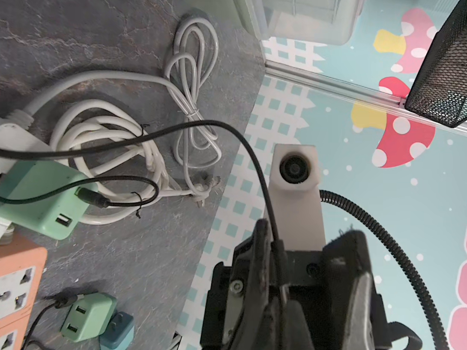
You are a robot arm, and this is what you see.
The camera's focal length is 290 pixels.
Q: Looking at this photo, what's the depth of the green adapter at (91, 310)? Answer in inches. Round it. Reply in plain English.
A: Looks like 13 inches.
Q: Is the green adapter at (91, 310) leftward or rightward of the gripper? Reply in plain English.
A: Left, that's it.
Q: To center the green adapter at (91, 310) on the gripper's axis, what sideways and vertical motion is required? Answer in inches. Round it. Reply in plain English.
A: The gripper should go 8 inches left and 8 inches down.
